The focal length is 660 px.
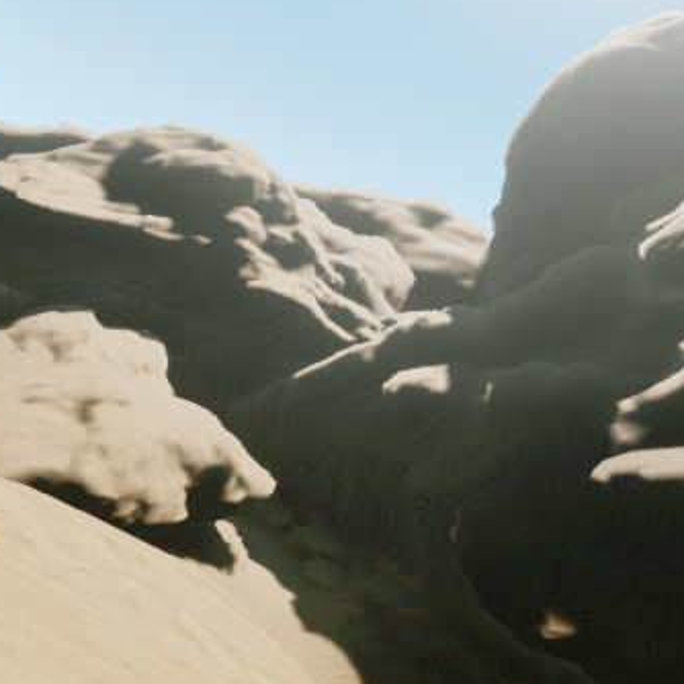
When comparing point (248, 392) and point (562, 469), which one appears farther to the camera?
point (248, 392)

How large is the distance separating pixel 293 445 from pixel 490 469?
60.6 feet

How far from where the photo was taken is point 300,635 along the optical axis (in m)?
31.0

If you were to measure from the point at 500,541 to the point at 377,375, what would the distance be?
874 inches

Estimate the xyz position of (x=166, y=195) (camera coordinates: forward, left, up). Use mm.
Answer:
(49012, 13030, 11023)

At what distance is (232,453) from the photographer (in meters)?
34.2

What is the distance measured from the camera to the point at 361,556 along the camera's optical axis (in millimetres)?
41913

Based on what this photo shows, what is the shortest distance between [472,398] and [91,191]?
29.4 metres

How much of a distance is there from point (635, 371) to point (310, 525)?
81.2 ft

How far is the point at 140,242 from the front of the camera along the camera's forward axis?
4509 centimetres

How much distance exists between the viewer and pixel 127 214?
1766 inches

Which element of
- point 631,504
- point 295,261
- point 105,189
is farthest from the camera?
point 295,261

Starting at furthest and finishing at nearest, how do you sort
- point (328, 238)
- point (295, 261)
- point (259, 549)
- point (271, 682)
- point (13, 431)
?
point (328, 238) → point (295, 261) → point (259, 549) → point (13, 431) → point (271, 682)

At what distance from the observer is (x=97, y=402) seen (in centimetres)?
3086

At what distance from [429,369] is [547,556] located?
69.6 ft

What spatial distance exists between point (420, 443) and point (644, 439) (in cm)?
1754

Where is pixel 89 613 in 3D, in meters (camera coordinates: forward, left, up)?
(7.28, 2.70, -2.90)

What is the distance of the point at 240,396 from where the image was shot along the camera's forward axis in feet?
196

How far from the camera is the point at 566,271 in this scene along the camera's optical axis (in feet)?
154

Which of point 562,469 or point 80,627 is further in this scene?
point 562,469

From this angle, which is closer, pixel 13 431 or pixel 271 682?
pixel 271 682

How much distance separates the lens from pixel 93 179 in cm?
4705

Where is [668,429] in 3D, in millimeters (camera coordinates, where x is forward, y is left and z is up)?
(25026, -12624, -3322)
